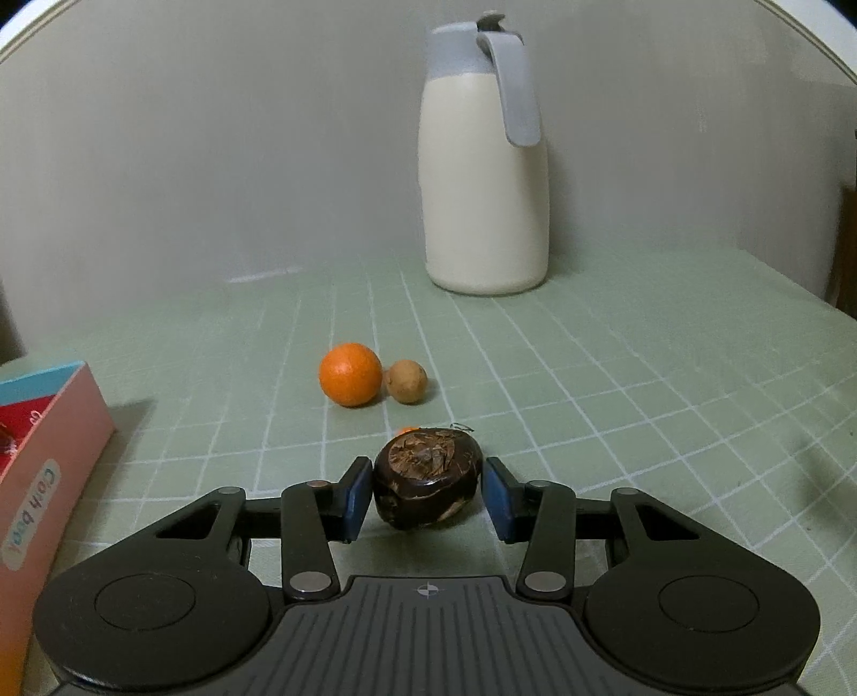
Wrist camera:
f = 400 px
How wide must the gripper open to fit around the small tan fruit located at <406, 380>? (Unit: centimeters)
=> Roughly 2.7 cm.
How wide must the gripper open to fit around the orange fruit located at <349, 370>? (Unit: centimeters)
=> Roughly 3.9 cm.
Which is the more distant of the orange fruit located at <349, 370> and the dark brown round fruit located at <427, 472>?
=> The orange fruit.
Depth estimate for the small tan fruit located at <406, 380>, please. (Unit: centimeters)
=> Roughly 23.5 cm.
